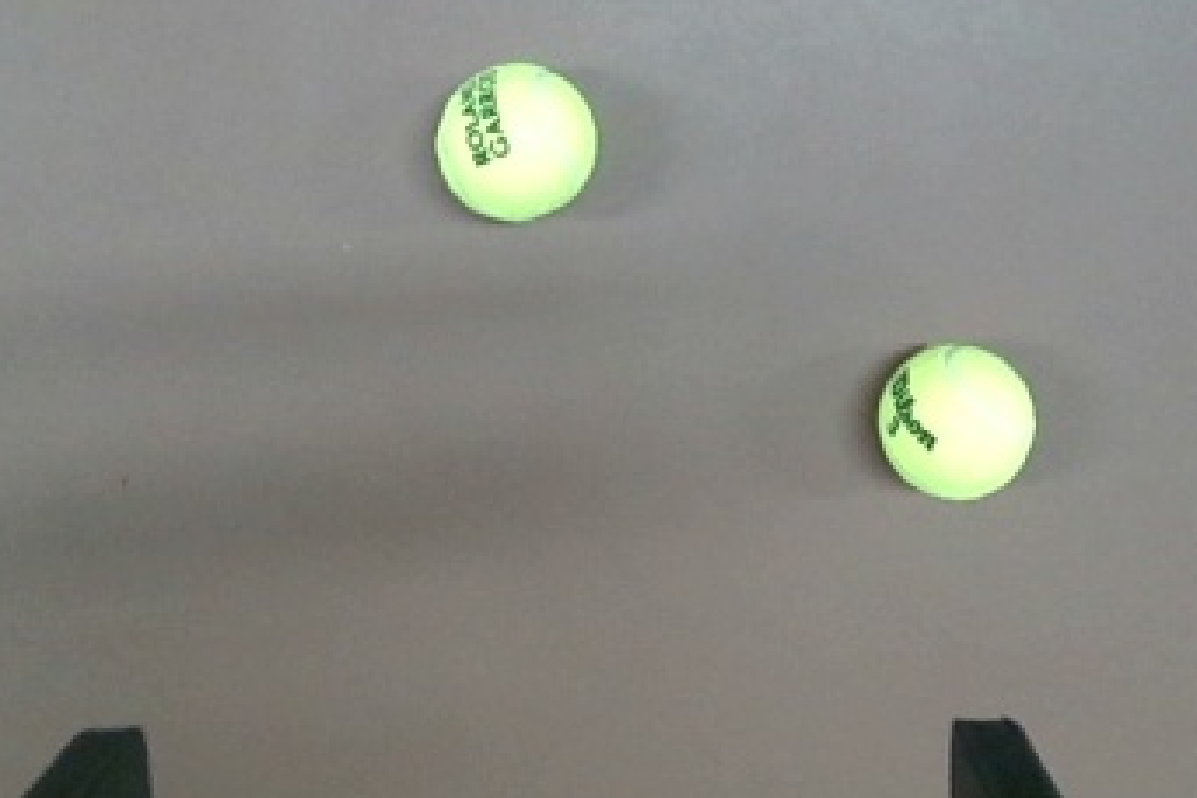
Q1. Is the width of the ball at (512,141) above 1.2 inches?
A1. yes

